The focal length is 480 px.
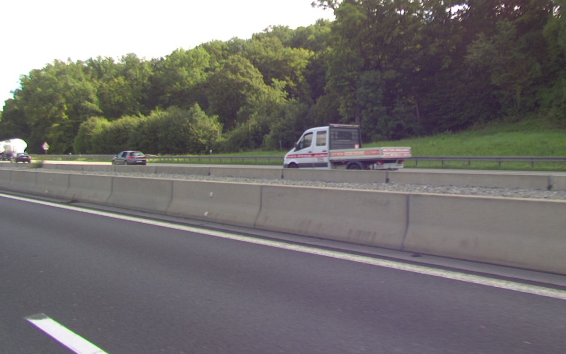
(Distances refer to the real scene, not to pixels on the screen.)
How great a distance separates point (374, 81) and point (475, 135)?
1283 cm

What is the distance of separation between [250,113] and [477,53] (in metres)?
40.0

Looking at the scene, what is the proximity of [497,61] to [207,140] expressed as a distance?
137 feet

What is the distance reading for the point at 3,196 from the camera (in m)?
20.1

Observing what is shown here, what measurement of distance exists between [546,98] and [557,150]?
15825 mm

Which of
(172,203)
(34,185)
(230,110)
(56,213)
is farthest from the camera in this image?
(230,110)

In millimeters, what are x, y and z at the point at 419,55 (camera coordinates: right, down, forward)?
(14808, -12796, 50633)

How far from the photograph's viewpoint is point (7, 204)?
16639mm

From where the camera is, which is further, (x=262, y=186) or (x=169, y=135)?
(x=169, y=135)

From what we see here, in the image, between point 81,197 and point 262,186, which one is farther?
point 81,197

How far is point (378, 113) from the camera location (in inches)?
2058

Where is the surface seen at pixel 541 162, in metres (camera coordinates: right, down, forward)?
(14.86, -0.78, 26.24)

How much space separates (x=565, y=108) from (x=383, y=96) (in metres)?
21.8

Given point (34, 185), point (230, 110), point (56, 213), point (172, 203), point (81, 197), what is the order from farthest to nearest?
point (230, 110) > point (34, 185) > point (81, 197) > point (56, 213) > point (172, 203)

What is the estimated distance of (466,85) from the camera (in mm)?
52353

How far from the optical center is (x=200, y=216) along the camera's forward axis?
11186mm

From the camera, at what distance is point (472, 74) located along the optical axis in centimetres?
5164

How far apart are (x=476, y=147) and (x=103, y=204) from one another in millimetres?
28703

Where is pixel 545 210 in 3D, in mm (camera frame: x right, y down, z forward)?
(3247, 413, 5673)

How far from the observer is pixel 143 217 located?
12.4 meters

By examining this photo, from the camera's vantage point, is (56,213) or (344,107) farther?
(344,107)

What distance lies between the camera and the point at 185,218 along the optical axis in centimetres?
1157

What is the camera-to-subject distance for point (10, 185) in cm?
2286
